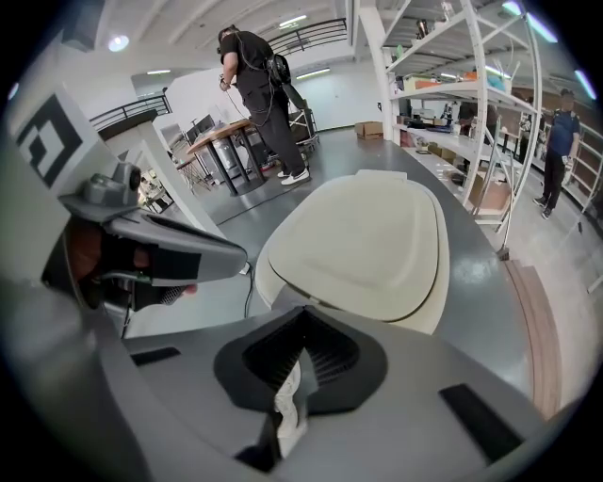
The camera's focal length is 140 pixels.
The camera depth at pixel (257, 147) is 195 cm.
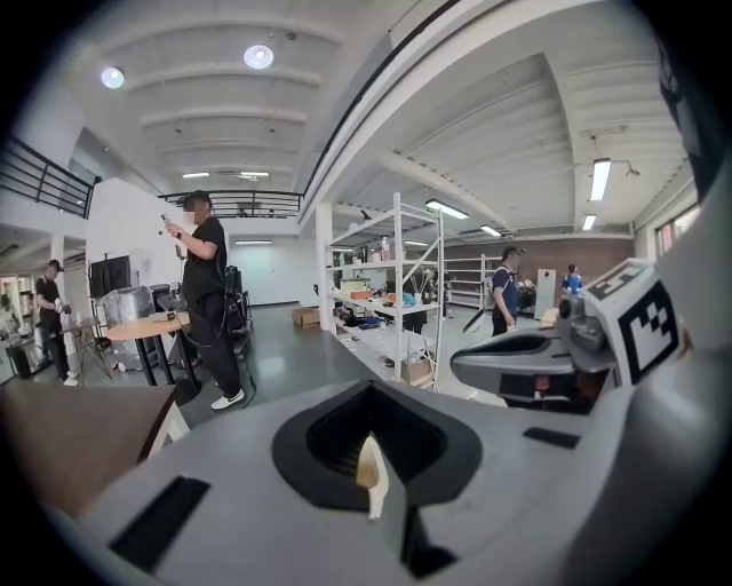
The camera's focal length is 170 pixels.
The camera depth at pixel (271, 152) is 409 cm.
